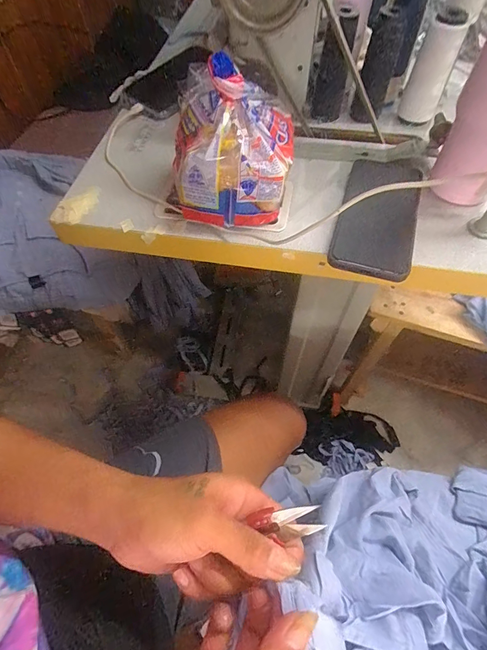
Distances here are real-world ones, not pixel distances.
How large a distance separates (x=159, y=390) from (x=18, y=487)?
30.31 inches

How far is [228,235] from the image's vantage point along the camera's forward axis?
38.0 centimetres

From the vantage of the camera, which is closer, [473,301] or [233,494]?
[233,494]

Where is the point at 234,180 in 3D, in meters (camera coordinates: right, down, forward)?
(-0.008, -0.138, 0.341)

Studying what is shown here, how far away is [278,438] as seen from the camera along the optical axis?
1.693ft

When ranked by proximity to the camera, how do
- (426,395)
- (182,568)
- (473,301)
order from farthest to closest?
(426,395) > (473,301) > (182,568)

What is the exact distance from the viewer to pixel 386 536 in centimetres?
39.1

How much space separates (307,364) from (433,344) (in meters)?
0.388

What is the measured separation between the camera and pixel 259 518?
255 mm

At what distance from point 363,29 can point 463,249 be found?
0.327 m

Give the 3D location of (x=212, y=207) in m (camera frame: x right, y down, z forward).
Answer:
(-0.032, -0.120, 0.364)

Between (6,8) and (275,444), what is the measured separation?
3.364ft

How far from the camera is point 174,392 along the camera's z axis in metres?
1.027

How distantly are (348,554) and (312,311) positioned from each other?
35.5cm

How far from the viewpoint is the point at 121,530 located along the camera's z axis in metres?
0.238

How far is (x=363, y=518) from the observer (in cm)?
40.6

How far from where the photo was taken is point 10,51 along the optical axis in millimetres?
672

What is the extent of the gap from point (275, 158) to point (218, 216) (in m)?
0.080

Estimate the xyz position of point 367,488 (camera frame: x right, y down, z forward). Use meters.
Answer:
(0.155, 0.205, 0.446)

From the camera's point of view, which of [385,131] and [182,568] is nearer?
[182,568]

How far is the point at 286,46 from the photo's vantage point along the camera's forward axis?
41.9cm

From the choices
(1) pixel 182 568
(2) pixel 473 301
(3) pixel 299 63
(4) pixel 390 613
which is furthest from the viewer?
(2) pixel 473 301

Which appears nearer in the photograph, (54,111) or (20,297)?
(20,297)
